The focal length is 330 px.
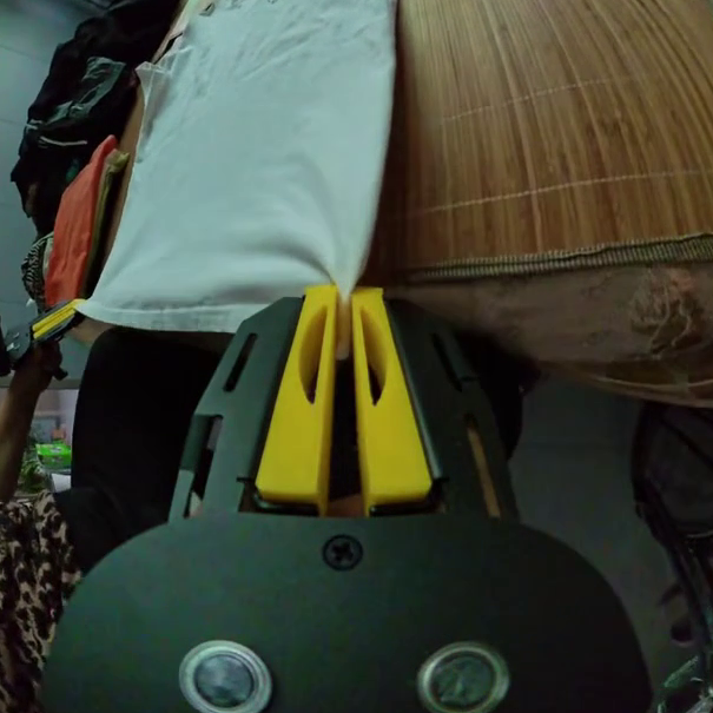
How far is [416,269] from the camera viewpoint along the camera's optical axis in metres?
0.246

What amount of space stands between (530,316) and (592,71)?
0.204 m

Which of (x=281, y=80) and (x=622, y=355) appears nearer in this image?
(x=622, y=355)

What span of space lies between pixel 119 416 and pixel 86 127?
42.26 inches

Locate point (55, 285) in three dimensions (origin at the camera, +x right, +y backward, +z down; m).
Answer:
(-1.019, -0.813, -0.195)

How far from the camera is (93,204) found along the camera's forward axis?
0.685 meters

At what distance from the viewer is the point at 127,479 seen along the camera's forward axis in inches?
21.48

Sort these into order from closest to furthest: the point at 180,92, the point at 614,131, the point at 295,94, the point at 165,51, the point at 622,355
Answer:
the point at 614,131
the point at 622,355
the point at 295,94
the point at 180,92
the point at 165,51

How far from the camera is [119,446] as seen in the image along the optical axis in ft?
1.889

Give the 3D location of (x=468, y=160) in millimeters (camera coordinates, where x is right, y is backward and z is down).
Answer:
(90, -218, -150)

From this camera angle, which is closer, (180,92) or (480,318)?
(480,318)

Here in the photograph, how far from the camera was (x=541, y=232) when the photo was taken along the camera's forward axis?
0.621 feet

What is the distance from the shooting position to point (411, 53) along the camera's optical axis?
24.0 cm

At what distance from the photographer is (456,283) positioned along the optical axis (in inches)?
9.07

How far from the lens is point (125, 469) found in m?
0.554

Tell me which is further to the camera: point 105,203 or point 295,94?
point 105,203

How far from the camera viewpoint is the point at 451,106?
22.2 centimetres

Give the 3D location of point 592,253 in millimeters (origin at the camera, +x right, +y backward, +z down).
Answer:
(150, -170, -59)

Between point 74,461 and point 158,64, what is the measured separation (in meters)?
1.173

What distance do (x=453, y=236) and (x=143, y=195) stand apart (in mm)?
639

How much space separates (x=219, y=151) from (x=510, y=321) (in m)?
0.446

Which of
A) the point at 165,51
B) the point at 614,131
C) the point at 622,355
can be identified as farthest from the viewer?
the point at 165,51

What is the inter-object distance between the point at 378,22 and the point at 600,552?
120.4 cm
